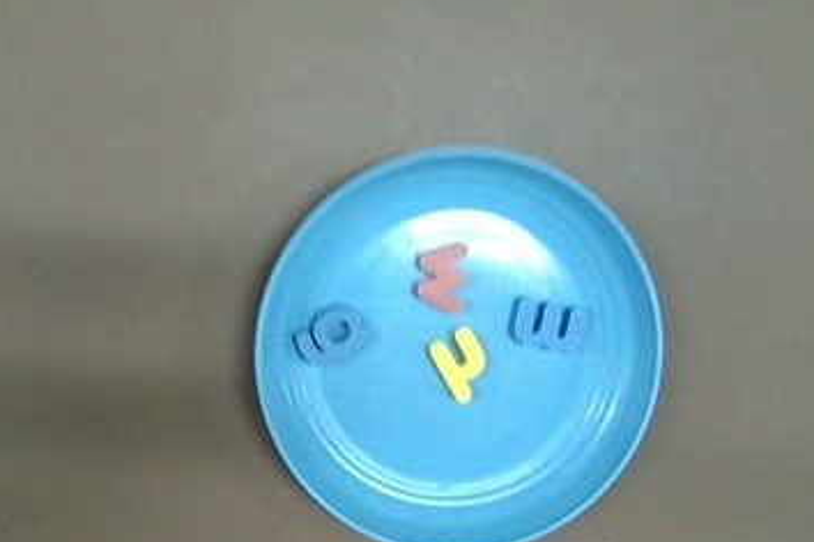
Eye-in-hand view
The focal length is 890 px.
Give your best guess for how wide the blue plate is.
19.7 centimeters.
